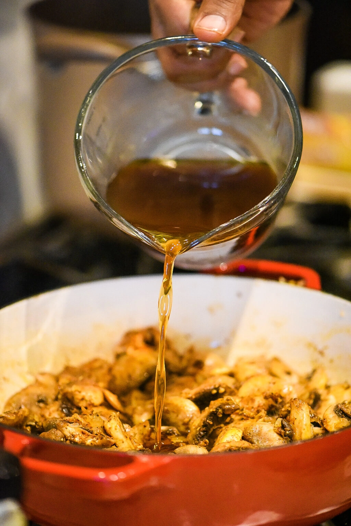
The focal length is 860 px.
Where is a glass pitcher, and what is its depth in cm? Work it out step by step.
Position in the image: (186, 142)
Edge pixels: (101, 74), (274, 216)
Size in the image = √((274 − 101)² + (216 − 74)²) = 224 px
Actual size ≈ 10.8 cm
Distance from the camera = focal length × actual size ÷ size in the image = 860 × 10.8 ÷ 224 = 41.5 cm
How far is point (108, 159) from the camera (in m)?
0.408
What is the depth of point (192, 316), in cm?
43.7
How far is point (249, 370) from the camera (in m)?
0.404
